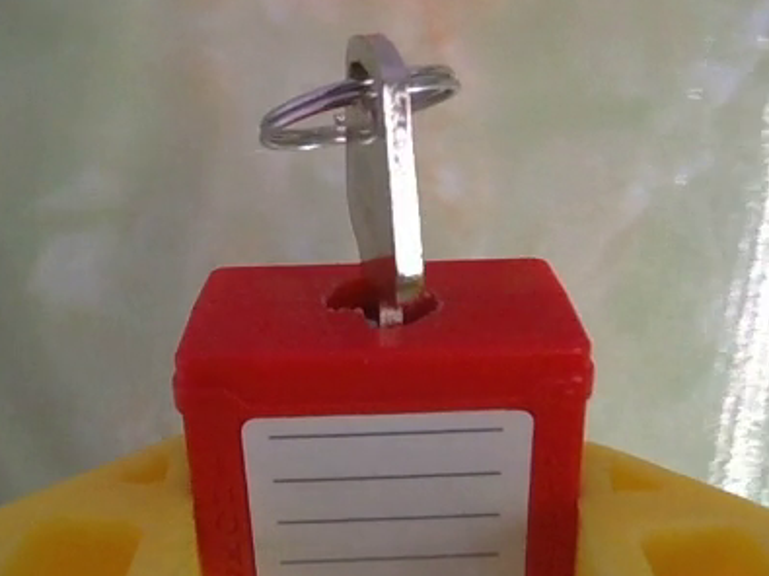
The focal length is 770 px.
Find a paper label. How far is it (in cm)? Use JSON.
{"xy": [390, 518], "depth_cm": 7.1}
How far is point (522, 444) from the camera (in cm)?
6.9
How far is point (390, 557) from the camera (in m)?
0.072
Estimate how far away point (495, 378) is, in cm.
6.7
